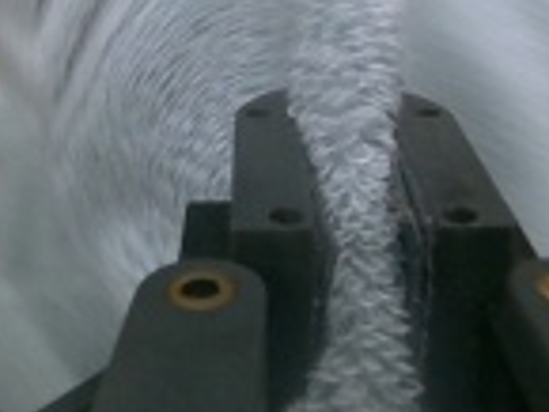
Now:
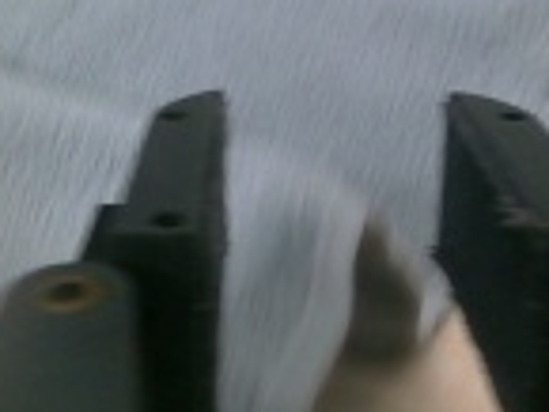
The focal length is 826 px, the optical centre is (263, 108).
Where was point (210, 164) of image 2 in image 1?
on the gripper
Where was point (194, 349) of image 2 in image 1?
on the gripper
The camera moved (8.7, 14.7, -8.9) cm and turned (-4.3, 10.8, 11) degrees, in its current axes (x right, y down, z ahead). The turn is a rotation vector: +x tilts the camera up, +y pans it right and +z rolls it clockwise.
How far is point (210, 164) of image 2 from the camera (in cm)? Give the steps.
Match in image 1: it moves with the camera, so can't triangulate
Depth ≈ 8.9 cm
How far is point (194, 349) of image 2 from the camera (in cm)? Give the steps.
Match in image 1: it moves with the camera, so can't triangulate
Depth ≈ 7.8 cm
